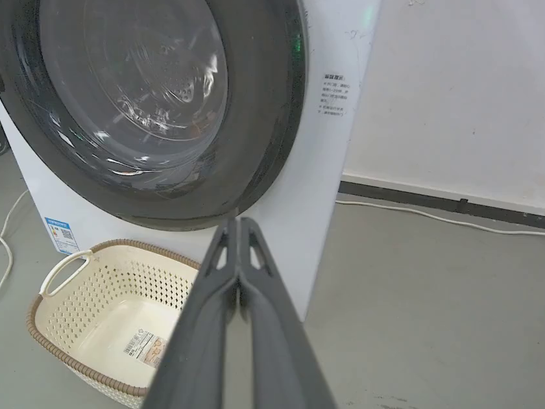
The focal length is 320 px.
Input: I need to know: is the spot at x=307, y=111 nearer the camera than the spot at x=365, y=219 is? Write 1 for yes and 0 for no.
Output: 1
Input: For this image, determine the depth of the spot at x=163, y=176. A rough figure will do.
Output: 484 millimetres
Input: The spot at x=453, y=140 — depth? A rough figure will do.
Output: 912 millimetres
